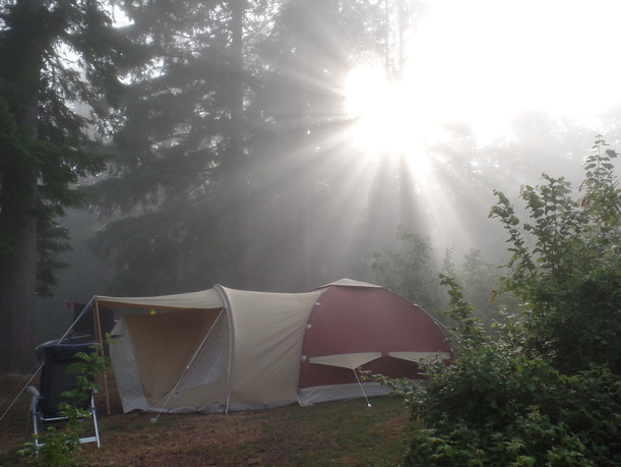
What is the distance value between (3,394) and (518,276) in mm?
8693

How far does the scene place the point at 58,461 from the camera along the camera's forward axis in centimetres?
320

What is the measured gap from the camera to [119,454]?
5069 millimetres

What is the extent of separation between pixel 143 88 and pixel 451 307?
16999 mm

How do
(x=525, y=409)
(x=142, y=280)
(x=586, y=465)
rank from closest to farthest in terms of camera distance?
(x=586, y=465), (x=525, y=409), (x=142, y=280)

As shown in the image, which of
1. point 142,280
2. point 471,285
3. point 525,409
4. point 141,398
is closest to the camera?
point 525,409

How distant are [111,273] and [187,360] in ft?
62.8

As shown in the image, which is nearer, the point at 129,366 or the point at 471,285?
the point at 129,366

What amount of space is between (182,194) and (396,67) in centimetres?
1026

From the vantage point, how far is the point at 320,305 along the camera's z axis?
8.00 meters

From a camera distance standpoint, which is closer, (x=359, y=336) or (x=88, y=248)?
(x=359, y=336)

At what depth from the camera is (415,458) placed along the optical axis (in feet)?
10.7

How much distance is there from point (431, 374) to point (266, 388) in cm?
415

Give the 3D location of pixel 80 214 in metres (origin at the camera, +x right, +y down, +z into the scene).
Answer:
(-14.30, -1.17, 31.46)

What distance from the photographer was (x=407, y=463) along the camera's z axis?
130 inches

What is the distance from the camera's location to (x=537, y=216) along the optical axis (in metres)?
3.98

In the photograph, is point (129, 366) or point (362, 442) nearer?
point (362, 442)

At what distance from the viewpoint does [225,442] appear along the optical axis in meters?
5.39

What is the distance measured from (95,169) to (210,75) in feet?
29.1

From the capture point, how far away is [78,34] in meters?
10.3

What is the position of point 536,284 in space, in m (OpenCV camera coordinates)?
(1.88, 0.42, 3.90)

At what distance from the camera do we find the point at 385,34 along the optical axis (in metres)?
20.2

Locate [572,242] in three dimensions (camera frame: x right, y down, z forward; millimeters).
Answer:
(2127, 74, 3779)
